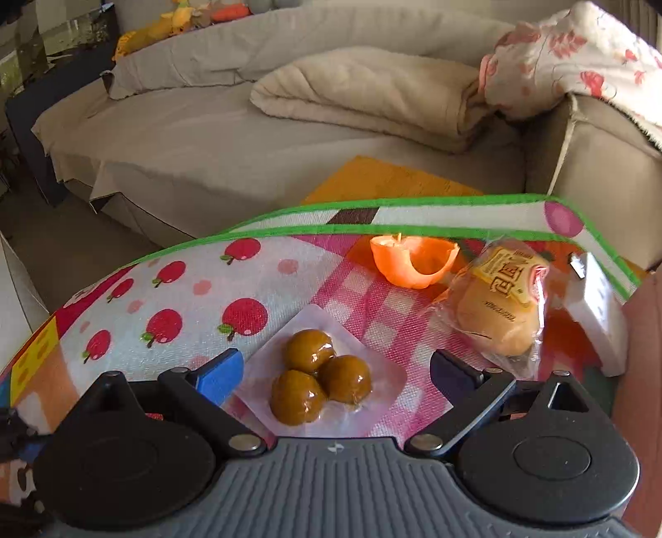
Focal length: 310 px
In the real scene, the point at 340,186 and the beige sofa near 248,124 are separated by 419 mm, point to point.
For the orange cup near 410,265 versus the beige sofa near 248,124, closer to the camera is the orange cup.
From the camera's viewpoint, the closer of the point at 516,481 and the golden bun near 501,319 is the point at 516,481.
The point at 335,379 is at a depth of 151 mm.
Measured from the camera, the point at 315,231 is 239 mm away.
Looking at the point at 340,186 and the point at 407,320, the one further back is the point at 340,186.
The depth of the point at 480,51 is 574 mm.
